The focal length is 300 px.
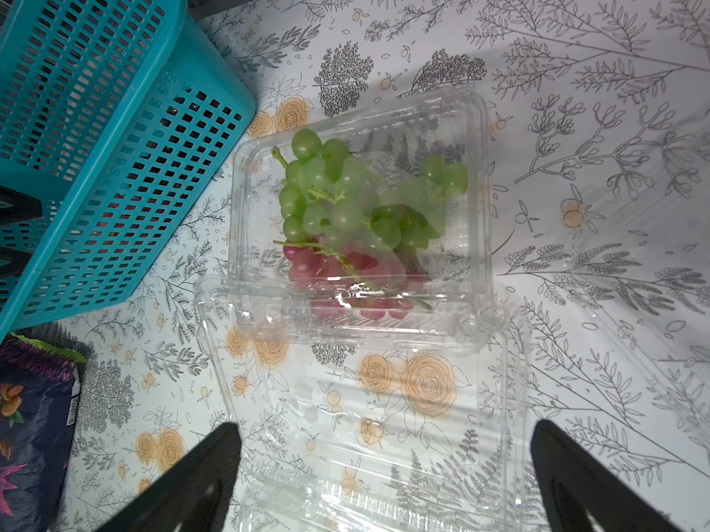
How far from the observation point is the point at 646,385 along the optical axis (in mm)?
150

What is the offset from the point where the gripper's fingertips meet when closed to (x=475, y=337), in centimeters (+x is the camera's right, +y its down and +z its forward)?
(7.3, -0.6, 10.2)

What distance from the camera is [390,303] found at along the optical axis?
196 millimetres

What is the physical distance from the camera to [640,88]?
16.3 cm

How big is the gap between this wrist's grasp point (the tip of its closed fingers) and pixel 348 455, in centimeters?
16.4

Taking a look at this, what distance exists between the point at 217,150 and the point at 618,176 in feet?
1.092

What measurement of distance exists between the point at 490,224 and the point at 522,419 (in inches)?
4.68

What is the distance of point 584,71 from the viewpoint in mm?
178

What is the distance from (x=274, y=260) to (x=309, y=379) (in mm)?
106

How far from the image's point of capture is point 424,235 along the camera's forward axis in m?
0.194

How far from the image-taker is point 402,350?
21.9 cm

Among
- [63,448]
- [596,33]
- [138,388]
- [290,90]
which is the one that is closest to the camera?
[596,33]

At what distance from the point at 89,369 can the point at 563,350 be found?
1.746 ft

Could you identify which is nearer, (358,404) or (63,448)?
(358,404)

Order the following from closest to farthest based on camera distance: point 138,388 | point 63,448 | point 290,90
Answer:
point 290,90
point 138,388
point 63,448

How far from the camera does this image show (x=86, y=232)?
28.1 cm

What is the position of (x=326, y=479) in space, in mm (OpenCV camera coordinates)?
(-22, 159, 240)

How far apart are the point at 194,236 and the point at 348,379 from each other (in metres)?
0.230

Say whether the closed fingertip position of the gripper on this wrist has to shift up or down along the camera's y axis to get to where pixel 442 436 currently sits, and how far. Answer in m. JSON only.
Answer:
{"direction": "down", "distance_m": 0.058}

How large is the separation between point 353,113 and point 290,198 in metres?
0.105

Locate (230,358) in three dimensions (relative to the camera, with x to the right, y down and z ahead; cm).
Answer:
(-11.9, 8.4, 30.1)

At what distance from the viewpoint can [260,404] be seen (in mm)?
278

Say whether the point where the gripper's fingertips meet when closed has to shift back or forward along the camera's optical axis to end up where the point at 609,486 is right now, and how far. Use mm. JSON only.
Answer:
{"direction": "back", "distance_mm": 30}

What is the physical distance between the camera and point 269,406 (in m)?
0.274

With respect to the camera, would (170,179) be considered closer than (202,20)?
Yes

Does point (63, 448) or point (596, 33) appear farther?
point (63, 448)

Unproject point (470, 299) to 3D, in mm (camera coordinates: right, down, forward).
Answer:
(80, 21, 199)
